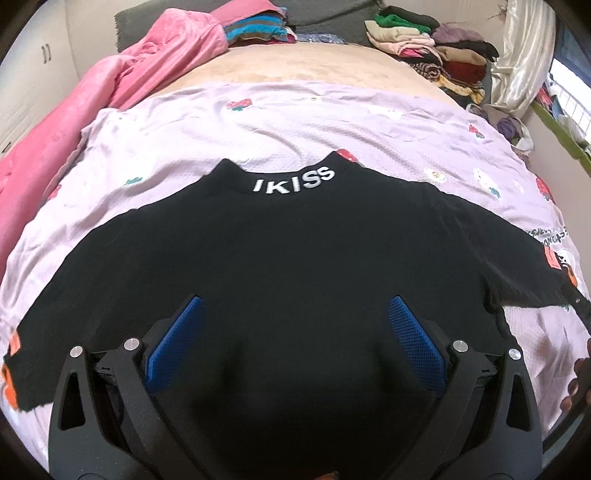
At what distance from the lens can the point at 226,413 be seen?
0.386 ft

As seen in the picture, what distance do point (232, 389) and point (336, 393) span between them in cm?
7.4

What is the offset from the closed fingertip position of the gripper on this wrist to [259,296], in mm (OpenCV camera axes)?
(-27, 11, 34)

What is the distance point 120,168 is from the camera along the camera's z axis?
0.255m

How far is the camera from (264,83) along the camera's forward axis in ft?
1.457

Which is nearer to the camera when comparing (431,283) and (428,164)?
(431,283)

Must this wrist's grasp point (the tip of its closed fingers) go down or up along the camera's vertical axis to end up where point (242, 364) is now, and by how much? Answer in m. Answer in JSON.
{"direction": "down", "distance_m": 0.055}

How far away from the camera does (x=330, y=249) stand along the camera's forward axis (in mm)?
196

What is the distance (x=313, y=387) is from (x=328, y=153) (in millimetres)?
270

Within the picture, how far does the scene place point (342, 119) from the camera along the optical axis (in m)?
0.354

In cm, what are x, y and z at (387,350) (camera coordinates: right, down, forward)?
(6.9, 8.7, 14.5)

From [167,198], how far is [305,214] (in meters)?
0.152

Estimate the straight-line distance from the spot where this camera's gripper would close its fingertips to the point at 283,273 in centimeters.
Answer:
4.9

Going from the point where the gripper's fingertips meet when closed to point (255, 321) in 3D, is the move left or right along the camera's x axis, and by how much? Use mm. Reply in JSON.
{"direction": "left", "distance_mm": 28}

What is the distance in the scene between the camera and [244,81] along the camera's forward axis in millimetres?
532

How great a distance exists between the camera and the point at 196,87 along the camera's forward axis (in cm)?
43.9

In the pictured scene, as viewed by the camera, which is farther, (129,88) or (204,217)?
(129,88)

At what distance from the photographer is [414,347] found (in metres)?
0.082

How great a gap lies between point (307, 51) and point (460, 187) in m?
1.030

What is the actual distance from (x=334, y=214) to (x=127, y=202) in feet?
0.809

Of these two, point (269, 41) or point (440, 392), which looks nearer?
point (440, 392)

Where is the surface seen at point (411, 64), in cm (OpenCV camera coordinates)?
(74.2, -108.3, 100.0)

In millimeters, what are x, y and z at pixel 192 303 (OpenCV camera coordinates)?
(-52, 35, 103)

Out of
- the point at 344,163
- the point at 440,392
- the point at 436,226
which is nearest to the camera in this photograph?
the point at 440,392

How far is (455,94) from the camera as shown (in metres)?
1.048

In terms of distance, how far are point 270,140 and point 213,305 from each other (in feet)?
0.789

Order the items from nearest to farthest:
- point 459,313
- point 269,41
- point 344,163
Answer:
point 459,313, point 344,163, point 269,41
